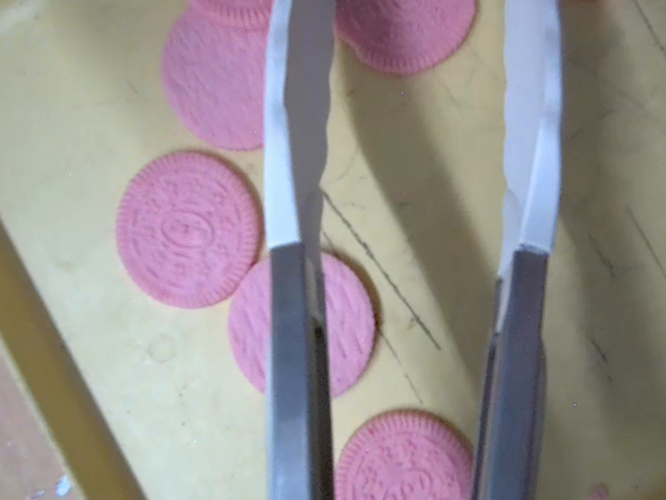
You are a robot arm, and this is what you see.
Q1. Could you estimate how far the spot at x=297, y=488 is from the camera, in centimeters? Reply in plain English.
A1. Relative to the camera, the spot at x=297, y=488 sits at a depth of 8.0 cm.

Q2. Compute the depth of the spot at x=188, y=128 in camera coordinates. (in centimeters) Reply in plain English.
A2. From the lens, the spot at x=188, y=128 is about 15.9 cm away.

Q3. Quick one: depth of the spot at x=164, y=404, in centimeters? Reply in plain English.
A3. In this image, the depth of the spot at x=164, y=404 is roughly 16.1 cm.

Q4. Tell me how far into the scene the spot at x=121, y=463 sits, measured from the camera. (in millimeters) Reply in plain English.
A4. The distance from the camera to the spot at x=121, y=463 is 162 mm.

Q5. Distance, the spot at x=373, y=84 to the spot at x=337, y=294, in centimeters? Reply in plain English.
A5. As the crow flies, the spot at x=373, y=84 to the spot at x=337, y=294 is 5.9 cm.

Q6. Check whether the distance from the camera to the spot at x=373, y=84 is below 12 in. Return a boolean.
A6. True

